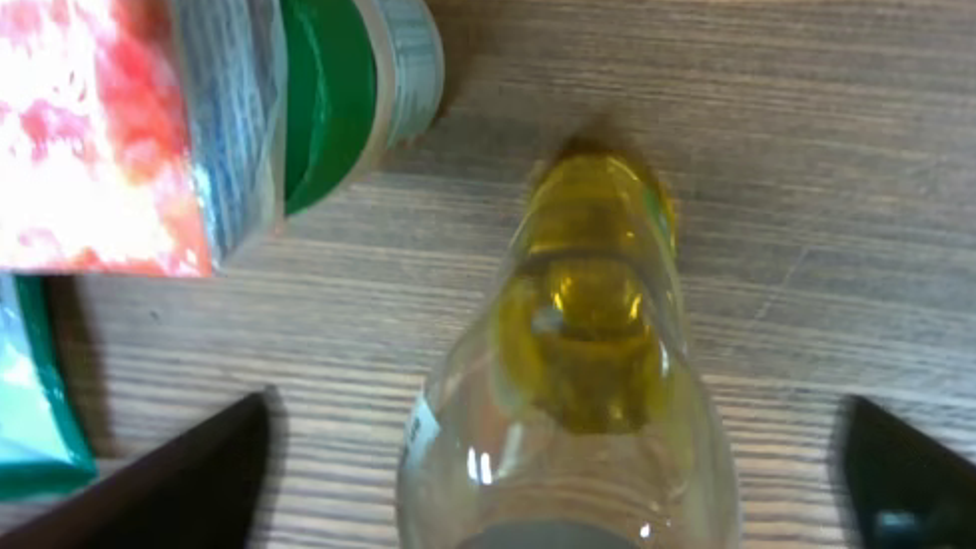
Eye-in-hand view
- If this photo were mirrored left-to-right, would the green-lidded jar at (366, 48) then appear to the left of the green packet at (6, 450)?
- yes
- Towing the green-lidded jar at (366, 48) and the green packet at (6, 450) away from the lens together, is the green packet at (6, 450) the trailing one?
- no
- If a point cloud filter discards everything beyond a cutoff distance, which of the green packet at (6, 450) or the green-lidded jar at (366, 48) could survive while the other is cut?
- the green-lidded jar
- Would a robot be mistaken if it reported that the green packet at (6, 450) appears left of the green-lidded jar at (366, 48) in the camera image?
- no
